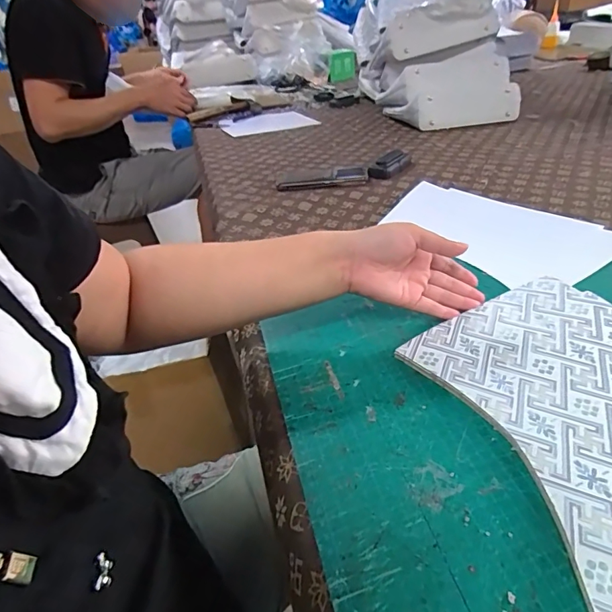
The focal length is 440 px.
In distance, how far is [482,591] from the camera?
0.775 ft

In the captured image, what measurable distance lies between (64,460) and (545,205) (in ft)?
2.261

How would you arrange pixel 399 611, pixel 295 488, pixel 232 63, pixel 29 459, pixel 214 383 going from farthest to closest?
1. pixel 232 63
2. pixel 214 383
3. pixel 295 488
4. pixel 399 611
5. pixel 29 459

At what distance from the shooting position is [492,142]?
37.92 inches

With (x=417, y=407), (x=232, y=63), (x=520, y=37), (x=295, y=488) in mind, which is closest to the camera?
(x=295, y=488)

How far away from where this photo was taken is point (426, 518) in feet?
0.902

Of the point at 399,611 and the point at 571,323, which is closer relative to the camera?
the point at 399,611

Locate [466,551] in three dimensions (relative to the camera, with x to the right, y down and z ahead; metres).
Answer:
(0.100, 0.151, 0.254)

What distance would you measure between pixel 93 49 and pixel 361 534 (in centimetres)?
159.6

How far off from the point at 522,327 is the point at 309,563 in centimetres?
28.1

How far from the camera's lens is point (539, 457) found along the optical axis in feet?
0.941

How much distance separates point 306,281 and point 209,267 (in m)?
0.086

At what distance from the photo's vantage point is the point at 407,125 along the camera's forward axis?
1165 millimetres

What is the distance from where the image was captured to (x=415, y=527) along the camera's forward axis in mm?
272

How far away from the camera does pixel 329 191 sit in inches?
31.08

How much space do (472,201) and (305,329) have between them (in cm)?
40.8

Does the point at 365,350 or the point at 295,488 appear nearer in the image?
the point at 295,488

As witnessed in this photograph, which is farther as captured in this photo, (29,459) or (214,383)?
(214,383)

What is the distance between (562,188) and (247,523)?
2.268ft

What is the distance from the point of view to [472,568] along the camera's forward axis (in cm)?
24.6

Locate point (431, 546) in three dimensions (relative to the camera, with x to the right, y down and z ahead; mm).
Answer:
(80, 150, 261)

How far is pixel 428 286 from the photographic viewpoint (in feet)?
1.431

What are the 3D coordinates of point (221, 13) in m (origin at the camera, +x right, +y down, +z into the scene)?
(-0.402, -1.507, 2.423)
